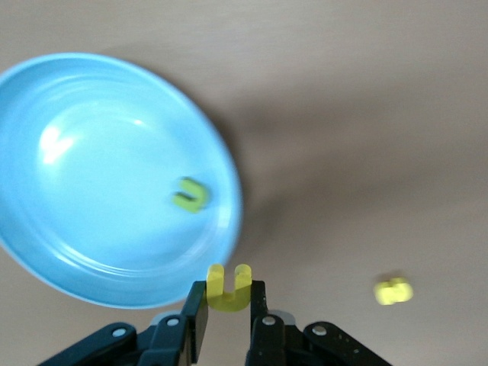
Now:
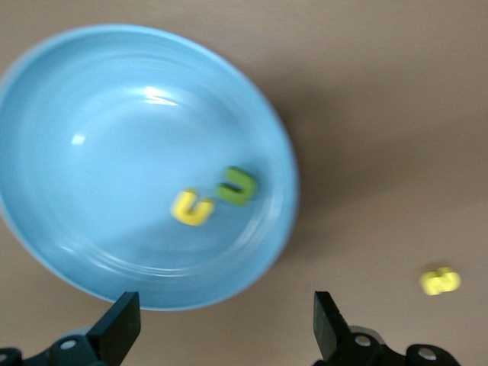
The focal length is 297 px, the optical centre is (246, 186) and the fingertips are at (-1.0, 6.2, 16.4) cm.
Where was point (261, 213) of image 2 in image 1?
[214, 220]
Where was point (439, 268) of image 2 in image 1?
[392, 279]
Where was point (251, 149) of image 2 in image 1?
[201, 161]
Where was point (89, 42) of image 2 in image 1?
[50, 67]
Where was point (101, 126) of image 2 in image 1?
[73, 140]
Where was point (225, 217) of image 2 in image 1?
[182, 223]
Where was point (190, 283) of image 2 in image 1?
[155, 283]
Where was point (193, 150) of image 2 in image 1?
[152, 162]
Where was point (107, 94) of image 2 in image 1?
[75, 112]
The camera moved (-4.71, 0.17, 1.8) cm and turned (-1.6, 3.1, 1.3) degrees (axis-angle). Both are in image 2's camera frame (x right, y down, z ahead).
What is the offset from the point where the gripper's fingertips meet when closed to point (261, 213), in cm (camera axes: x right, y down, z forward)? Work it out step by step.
Match in image 1: (214, 220)
Lens distortion: small
Without the rotation = (214, 220) rotated by (1.6, -3.1, -1.3) degrees = (198, 213)
Disparity in x = 198 - 261 = -63 px
Pixels from centre = 198 - 246 = -48 px
Depth = (focal length × move right - pixels from centre × move ahead) / disparity = (297 × (-4.71) - (-48) × 1.8) / (-63) = (-1398.87 - (-86.4)) / (-63) = -1312.47 / (-63) = 20.8 cm
Right of the camera = (x - centre x) × depth / focal length = (261 - 246) × 20.8 / 297 = 1.1 cm
Down from the camera = (y - centre y) × depth / focal length = (213 - 186) × 20.8 / 297 = 1.9 cm
From the fingertips = (right, down, depth) - fingertips = (1.1, 1.9, 20.8) - (-1.0, 6.2, 16.4) = (2.1, -4.3, 4.4) cm
Between the fingers? no
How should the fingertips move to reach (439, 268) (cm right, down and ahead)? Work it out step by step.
Match in image 1: (392, 279)
Lens distortion: small
Without the rotation = (392, 279) rotated by (1.6, -3.1, -1.3) degrees = (373, 265)
Disparity in x = 373 - 439 = -66 px
Pixels from centre = 373 - 246 = 127 px
Depth = (focal length × move right - pixels from centre × move ahead) / disparity = (297 × (-4.71) - 127 × 1.8) / (-66) = (-1398.87 - 228.6) / (-66) = -1627.47 / (-66) = 24.7 cm
Right of the camera ≈ 16.3 cm
Down from the camera ≈ 7.0 cm
From the fingertips = (right, down, depth) - fingertips = (16.3, 7.0, 24.7) - (-1.0, 6.2, 16.4) = (17.3, 0.8, 8.3) cm
Between the fingers? no
